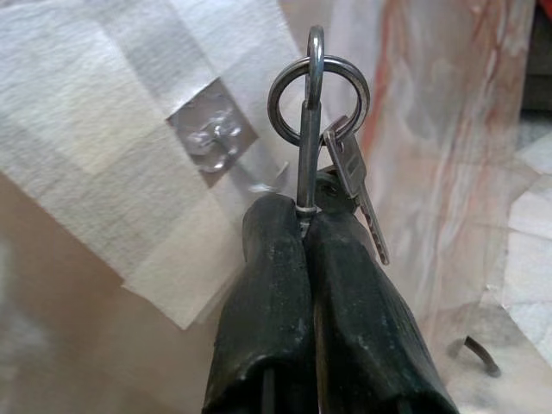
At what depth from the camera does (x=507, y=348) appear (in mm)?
837

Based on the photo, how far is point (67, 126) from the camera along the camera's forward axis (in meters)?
0.073

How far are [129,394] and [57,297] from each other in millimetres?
41

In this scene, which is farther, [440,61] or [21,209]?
[440,61]

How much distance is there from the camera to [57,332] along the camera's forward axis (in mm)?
82

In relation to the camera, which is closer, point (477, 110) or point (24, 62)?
point (24, 62)

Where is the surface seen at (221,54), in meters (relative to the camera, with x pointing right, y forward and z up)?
(-0.015, 0.098, 0.042)

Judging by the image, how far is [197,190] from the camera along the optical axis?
10.2 cm

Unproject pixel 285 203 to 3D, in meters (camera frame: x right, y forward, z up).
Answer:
(0.003, 0.105, 0.001)

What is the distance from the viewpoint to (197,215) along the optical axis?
10.3 centimetres

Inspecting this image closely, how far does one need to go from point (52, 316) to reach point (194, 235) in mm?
40

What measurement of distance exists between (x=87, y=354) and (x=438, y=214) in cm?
28.9

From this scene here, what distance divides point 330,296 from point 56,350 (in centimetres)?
6.7

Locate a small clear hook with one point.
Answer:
(216, 139)

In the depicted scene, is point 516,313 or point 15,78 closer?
point 15,78

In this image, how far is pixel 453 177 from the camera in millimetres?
314

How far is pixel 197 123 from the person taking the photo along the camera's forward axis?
0.097 metres

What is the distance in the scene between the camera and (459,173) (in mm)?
327
